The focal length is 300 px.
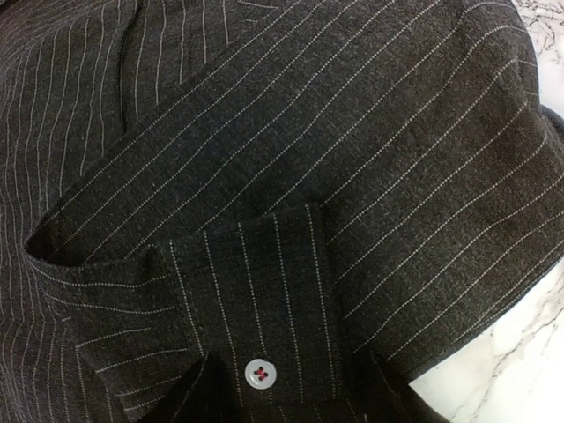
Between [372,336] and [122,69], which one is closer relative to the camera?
[372,336]

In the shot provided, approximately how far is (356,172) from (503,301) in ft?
0.240

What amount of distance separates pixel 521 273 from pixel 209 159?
0.401ft

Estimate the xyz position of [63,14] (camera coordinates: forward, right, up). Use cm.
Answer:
(13.9, -16.3, 14.8)

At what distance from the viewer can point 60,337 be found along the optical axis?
0.104 m

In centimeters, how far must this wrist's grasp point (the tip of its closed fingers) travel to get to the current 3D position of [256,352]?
1.4

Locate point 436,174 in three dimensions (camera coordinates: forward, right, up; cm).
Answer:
(9.3, 5.1, 1.5)

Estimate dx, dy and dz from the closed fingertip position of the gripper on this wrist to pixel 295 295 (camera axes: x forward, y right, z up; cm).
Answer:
(0.3, 0.2, 2.7)

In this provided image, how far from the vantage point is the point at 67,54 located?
125 mm

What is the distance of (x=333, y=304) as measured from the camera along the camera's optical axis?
9.6cm

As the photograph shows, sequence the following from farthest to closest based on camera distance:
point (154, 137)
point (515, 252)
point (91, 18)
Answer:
point (91, 18), point (154, 137), point (515, 252)

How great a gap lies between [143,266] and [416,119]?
0.108 metres

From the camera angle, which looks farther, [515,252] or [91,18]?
[91,18]

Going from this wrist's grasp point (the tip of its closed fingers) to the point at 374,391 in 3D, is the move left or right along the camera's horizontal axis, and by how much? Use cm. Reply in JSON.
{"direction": "right", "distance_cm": 2.3}

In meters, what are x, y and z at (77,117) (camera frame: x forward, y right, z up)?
(0.119, -0.106, 0.050)

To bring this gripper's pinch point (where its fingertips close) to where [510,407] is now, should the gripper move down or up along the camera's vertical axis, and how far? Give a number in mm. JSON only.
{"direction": "down", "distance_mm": 29}

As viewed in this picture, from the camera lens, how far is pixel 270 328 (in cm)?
9.4

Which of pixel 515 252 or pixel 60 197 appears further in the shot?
pixel 60 197

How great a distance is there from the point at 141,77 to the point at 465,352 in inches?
7.32

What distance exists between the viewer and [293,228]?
99 millimetres

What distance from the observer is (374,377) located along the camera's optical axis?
75mm

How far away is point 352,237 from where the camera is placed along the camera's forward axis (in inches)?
3.91

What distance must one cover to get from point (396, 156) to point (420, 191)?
0.015 meters

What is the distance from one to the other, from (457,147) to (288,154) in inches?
2.35

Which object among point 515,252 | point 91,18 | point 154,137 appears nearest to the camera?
point 515,252

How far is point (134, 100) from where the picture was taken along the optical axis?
4.64 inches

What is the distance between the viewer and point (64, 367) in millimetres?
102
